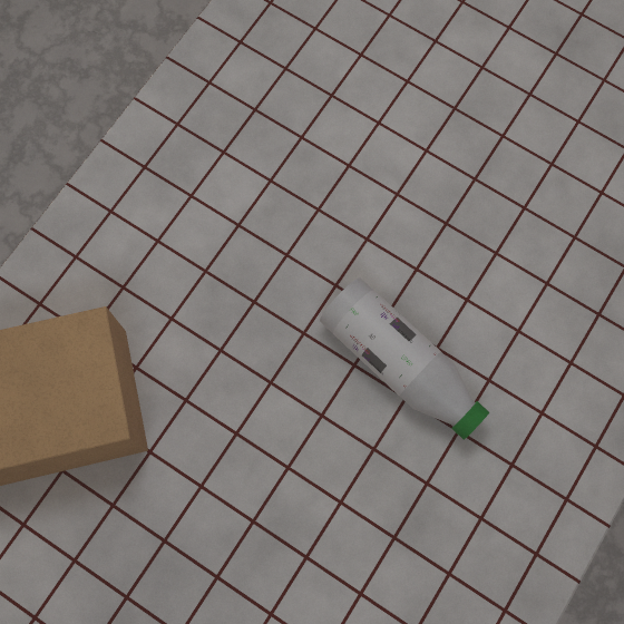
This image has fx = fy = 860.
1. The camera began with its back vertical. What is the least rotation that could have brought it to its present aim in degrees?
74 deg
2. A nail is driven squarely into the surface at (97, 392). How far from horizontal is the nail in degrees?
90 deg
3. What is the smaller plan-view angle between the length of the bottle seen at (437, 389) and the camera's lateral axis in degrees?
44 deg
